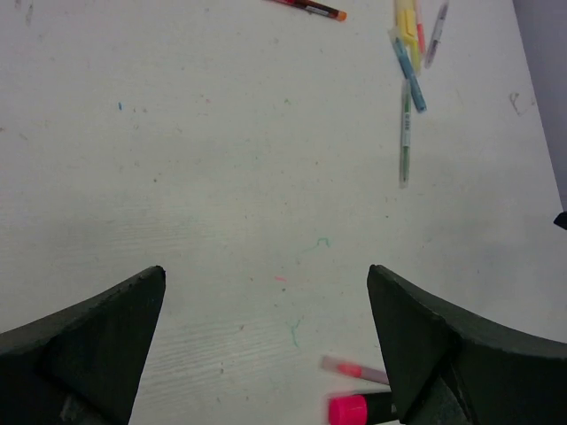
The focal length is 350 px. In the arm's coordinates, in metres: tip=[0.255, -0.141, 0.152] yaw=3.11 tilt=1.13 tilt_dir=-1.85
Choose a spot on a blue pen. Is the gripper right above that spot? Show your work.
Blue pen: pixel (394, 33)
Where the gripper would land: (188, 282)
Gap right in the picture ≈ 0.254 m
Gap up in the picture ≈ 0.340 m
Picture right, in the arm's axes = (cos(yaw), sin(yaw)) = (cos(3.11), sin(3.11)) = (-1.000, 0.032)
Picture up, in the arm's axes = (-sin(yaw), cos(yaw)) = (-0.032, -1.000)
Move = gap right × picture right + gap up × picture up = 0.254 × (-1.000, 0.032) + 0.340 × (-0.032, -1.000) = (-0.265, -0.332) m
Goal = tip + move = (0.255, -0.141) + (-0.265, -0.332) = (-0.010, -0.473) m
Distance to move = √((-0.265)² + (-0.332)²) = 0.425 m
Lined up (within 0.02 m)? 0.425 ≥ 0.02, so no
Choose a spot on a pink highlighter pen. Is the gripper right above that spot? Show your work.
Pink highlighter pen: pixel (351, 369)
Where the gripper would land: (188, 282)
Gap right in the picture ≈ 0.163 m
Gap up in the picture ≈ -0.080 m
Picture right, in the arm's axes = (cos(yaw), sin(yaw)) = (cos(3.11), sin(3.11)) = (-1.000, 0.032)
Picture up, in the arm's axes = (-sin(yaw), cos(yaw)) = (-0.032, -1.000)
Move = gap right × picture right + gap up × picture up = 0.163 × (-1.000, 0.032) + (-0.080) × (-0.032, -1.000) = (-0.160, 0.085) m
Goal = tip + move = (0.255, -0.141) + (-0.160, 0.085) = (0.095, -0.056) m
Distance to move = √((-0.160)² + 0.085²) = 0.181 m
Lined up (within 0.02 m)? 0.181 ≥ 0.02, so no
